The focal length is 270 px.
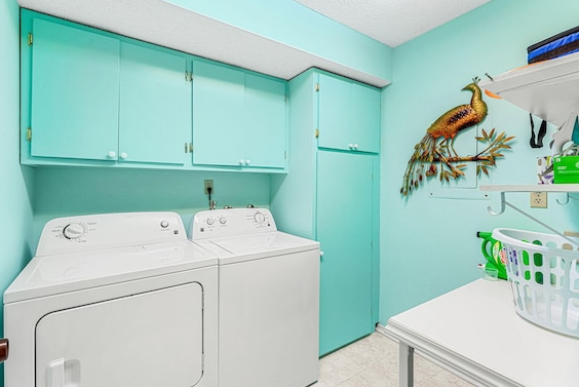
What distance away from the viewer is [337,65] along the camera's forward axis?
202cm

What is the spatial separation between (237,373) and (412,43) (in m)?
2.72

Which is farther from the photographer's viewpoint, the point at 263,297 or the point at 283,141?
the point at 283,141

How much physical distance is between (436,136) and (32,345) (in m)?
2.57

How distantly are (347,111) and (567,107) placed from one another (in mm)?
1392

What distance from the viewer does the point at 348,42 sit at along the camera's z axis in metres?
2.05

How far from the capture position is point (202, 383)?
1446 mm

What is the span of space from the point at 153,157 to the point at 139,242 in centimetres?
55

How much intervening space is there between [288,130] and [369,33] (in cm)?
100

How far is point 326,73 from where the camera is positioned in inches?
83.3

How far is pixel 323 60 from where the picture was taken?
1.94 meters

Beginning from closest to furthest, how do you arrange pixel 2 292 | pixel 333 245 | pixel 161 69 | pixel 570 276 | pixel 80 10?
pixel 570 276 < pixel 2 292 < pixel 80 10 < pixel 161 69 < pixel 333 245

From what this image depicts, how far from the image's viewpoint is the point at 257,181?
248 cm

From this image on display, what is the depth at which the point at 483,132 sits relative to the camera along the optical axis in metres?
1.81

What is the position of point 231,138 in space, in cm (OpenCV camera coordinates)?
(-44, -42, 203)

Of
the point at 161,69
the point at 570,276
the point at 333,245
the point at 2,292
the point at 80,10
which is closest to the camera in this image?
the point at 570,276

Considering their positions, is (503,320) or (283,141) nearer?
(503,320)

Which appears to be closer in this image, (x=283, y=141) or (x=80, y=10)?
(x=80, y=10)

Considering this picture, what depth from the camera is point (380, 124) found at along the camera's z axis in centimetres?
249

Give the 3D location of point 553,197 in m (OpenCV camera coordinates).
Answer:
(1.50, 0.02, 1.51)

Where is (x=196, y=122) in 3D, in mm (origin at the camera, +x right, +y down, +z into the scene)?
(-648, -497, 1885)

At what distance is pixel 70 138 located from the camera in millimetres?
1499

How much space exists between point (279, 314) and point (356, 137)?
1531mm
